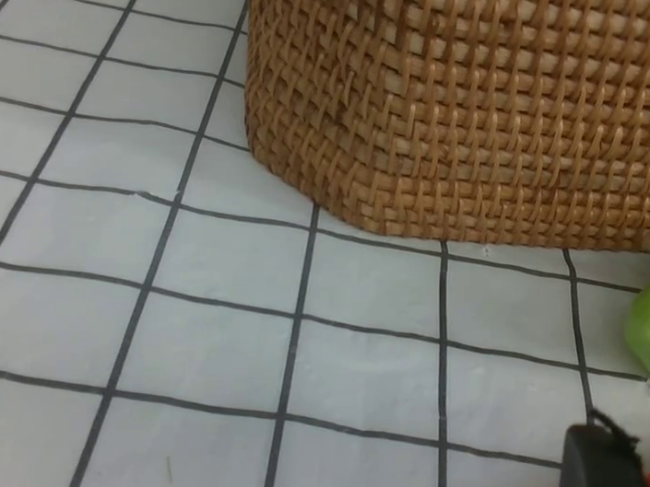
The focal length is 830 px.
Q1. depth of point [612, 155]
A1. roughly 280mm

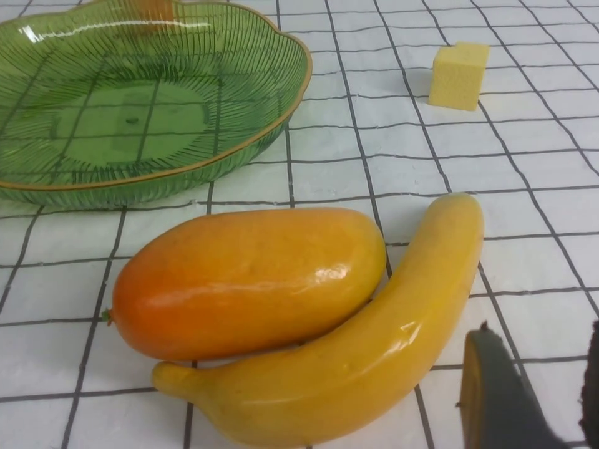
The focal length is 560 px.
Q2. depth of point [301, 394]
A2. roughly 199mm

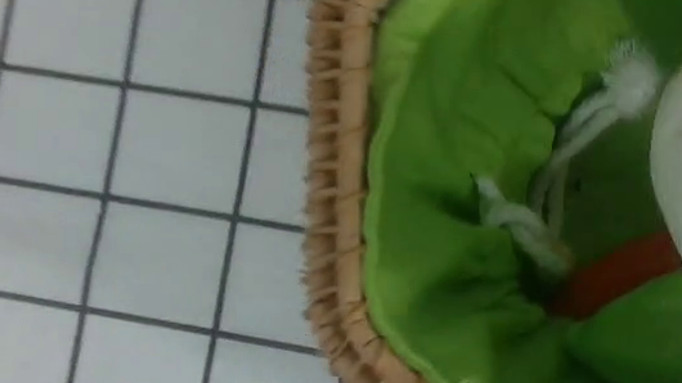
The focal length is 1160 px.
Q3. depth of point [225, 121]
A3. roughly 408mm

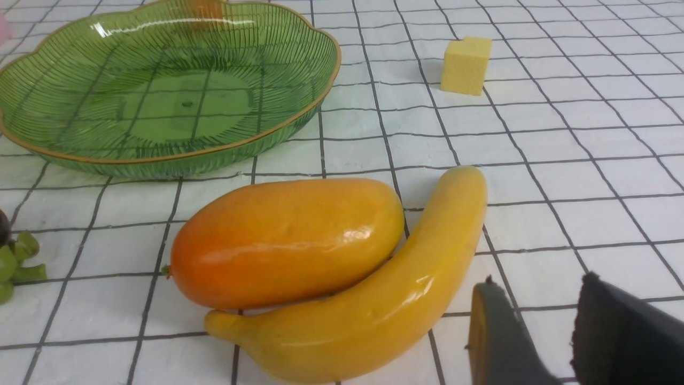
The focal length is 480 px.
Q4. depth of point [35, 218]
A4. roughly 313mm

